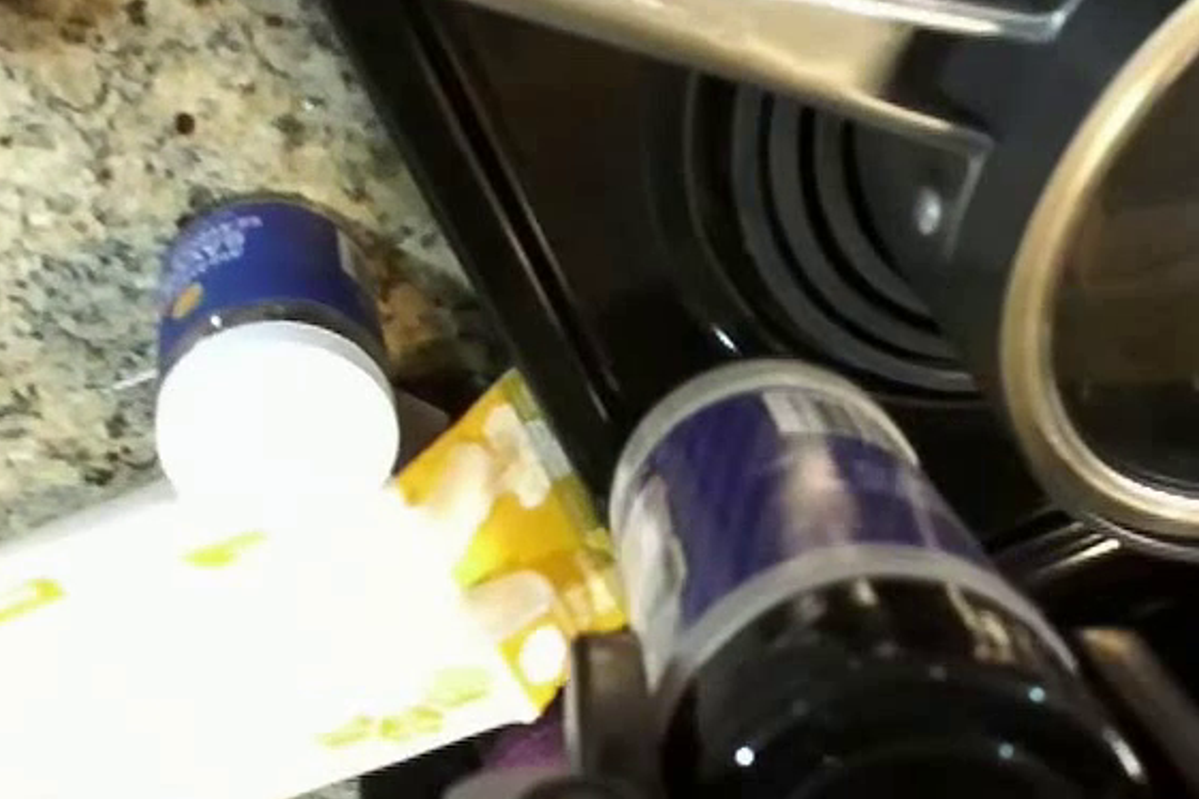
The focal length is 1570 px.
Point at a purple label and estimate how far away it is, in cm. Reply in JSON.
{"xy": [261, 261], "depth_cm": 44.2}
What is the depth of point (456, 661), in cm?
54.0
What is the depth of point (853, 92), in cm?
30.2
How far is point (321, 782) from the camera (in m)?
0.574
